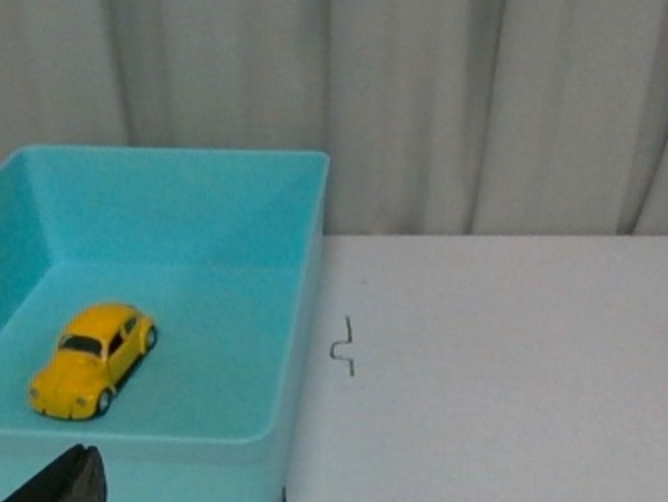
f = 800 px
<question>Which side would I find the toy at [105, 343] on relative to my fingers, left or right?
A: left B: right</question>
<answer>A</answer>
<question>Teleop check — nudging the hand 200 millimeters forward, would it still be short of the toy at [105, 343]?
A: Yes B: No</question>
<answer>A</answer>
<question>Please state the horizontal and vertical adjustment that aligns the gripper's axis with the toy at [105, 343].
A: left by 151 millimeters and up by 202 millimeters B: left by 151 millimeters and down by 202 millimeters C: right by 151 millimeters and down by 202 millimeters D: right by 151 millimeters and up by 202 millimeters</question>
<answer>B</answer>
